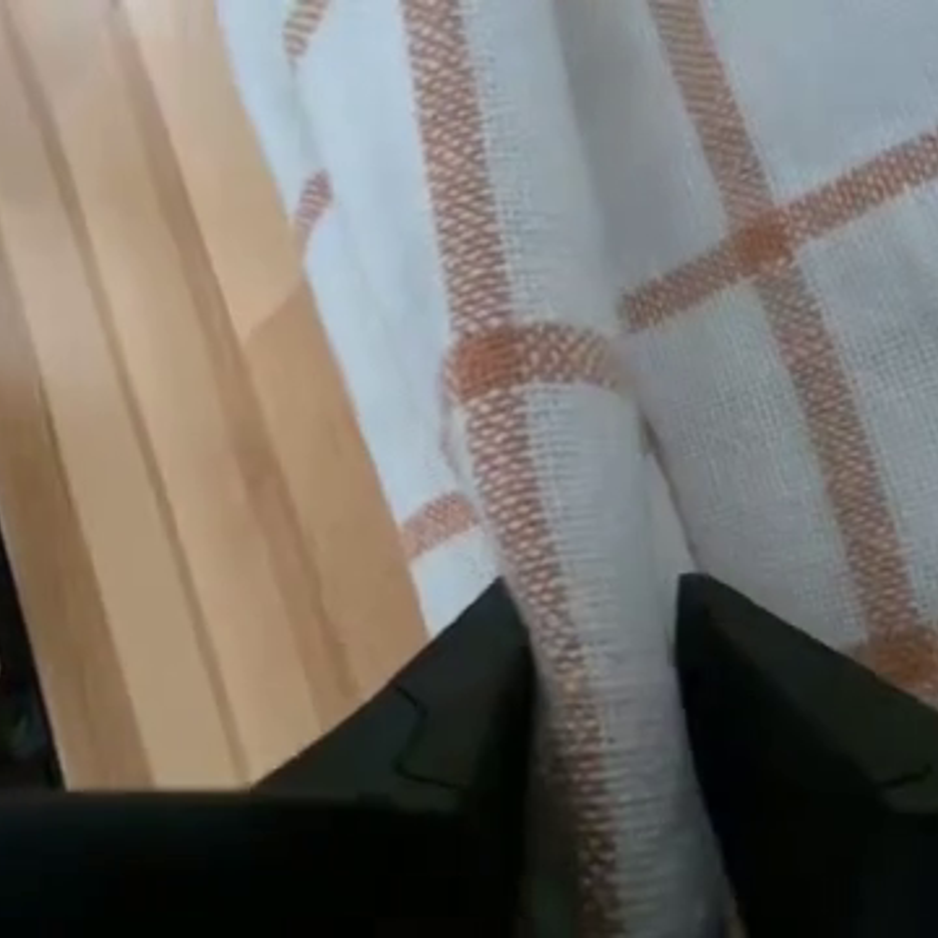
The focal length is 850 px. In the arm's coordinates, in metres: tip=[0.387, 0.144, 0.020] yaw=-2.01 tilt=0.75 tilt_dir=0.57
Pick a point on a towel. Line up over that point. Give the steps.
Towel: at (582, 496)
Spot straight below the gripper: (696, 597)
Error right in the picture: about 0.007 m, ignoring height (the point only appears left of the landing spot because of the viewpoint)
Error up in the picture: about 0.016 m
Picture right, in the arm's axes = (cos(yaw), sin(yaw)) = (cos(-2.01), sin(-2.01)) = (-0.425, -0.905)
Picture up, in the arm's axes = (-sin(yaw), cos(yaw)) = (0.905, -0.425)
Move = error right * picture right + error up * picture up = 0.007 * (-0.425, -0.905) + 0.016 * (0.905, -0.425) = (0.012, -0.013) m
Goal = tip + move = (0.387, 0.144) + (0.012, -0.013) = (0.399, 0.131) m
Length of the move = sqrt(0.012^2 + (-0.013)^2) = 0.018 m
Lined up to begin with (within 0.02 m)? 0.018 < 0.02, so yes
